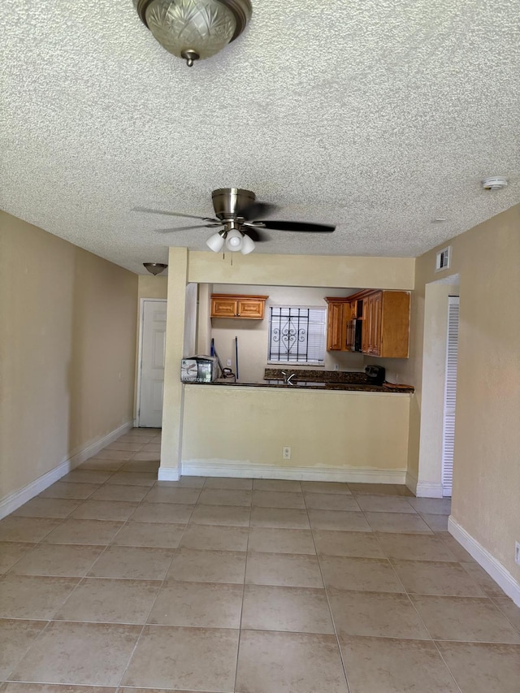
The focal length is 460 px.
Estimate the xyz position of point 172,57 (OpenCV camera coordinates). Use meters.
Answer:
(-0.29, -0.95, 1.52)

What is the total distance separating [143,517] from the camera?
3775 millimetres

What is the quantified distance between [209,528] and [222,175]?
2612 mm

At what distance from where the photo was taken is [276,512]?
13.2 feet

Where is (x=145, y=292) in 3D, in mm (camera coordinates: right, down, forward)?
(-1780, -836, 7164)

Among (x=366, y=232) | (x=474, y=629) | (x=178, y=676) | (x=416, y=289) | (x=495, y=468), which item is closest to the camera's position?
(x=178, y=676)

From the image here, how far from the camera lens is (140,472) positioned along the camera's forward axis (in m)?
5.04

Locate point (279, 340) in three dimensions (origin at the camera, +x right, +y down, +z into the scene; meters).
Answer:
(0.34, -0.10, 7.94)

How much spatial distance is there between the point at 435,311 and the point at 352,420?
142cm

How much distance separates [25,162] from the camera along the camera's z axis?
2.52m

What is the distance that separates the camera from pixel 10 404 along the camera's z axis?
12.2ft

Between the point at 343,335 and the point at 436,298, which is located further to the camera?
the point at 343,335

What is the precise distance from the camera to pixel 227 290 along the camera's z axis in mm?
7914

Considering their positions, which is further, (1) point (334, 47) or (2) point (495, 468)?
(2) point (495, 468)

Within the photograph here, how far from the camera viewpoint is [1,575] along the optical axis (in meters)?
2.78

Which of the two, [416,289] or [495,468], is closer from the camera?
[495,468]

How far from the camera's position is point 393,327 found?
16.1 feet

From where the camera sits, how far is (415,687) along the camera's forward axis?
198cm

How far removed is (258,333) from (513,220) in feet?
17.4

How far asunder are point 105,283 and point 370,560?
14.2 feet

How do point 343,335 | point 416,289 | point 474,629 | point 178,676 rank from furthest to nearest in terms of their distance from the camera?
1. point 343,335
2. point 416,289
3. point 474,629
4. point 178,676

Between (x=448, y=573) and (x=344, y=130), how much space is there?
2.78m

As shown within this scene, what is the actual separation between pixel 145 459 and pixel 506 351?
4190mm
